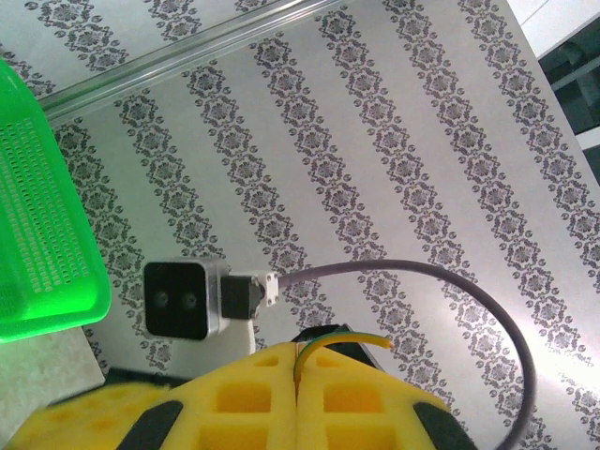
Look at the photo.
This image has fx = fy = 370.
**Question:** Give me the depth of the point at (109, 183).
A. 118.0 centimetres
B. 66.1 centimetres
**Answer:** B

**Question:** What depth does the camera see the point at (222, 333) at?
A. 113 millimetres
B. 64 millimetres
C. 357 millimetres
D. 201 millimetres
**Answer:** D

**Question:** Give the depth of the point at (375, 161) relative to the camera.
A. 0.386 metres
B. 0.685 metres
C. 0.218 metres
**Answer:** B

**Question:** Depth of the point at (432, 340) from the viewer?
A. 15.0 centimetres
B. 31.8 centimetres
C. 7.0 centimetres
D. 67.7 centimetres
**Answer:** D

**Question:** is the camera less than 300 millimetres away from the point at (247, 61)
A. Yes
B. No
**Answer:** B

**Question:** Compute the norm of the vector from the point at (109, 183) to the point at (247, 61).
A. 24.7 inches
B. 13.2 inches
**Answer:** B

